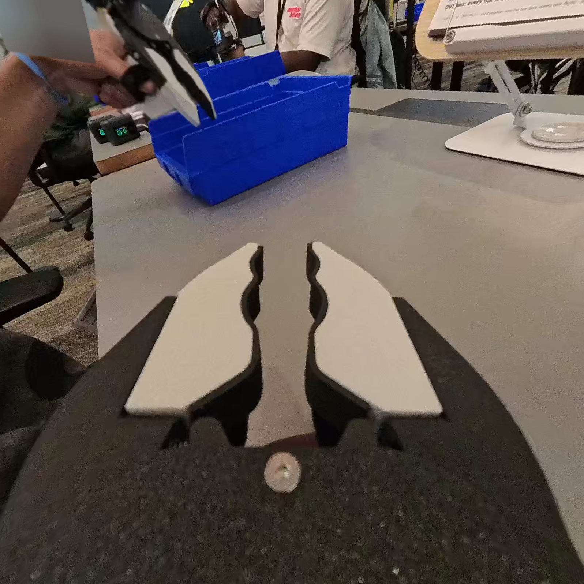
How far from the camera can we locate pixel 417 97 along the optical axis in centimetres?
62.6

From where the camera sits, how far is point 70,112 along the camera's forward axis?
165.2 cm

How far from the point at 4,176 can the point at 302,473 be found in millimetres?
467

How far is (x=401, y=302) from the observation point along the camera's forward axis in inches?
3.70

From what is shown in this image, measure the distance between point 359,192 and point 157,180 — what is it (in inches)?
16.08

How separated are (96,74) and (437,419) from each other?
0.478 metres

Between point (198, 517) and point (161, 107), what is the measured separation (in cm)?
43.0

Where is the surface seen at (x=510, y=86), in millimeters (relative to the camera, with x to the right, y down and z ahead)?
(286, -272, 370)

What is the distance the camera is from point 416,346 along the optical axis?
7.9cm

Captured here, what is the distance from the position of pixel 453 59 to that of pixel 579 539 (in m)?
0.430

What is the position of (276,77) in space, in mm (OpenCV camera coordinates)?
(-51, -707, 901)

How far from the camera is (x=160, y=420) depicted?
0.063 m

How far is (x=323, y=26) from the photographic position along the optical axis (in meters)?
1.034

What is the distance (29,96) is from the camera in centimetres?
31.7

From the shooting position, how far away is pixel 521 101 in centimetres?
39.1

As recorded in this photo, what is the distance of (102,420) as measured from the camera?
62 mm

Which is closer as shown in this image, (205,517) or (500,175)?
(205,517)

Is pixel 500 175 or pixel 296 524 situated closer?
pixel 296 524

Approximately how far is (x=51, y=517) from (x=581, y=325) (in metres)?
0.262

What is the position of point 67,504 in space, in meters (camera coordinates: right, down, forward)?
(-0.037, 0.034, 0.051)

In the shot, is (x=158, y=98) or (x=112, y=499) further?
(x=158, y=98)
